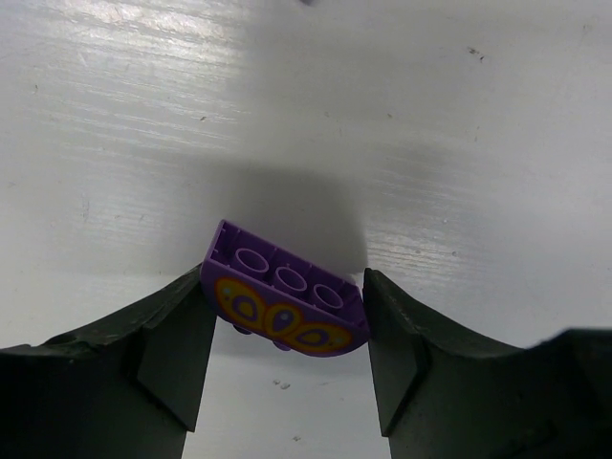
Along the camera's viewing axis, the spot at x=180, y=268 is 15.2 cm out.
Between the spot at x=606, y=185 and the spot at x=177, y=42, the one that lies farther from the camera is the spot at x=606, y=185.
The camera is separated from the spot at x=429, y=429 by 2.8 cm.
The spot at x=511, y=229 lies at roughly 15.5 cm from the camera.
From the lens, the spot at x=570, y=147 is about 14.2 cm away.
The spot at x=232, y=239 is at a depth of 13.5 cm.
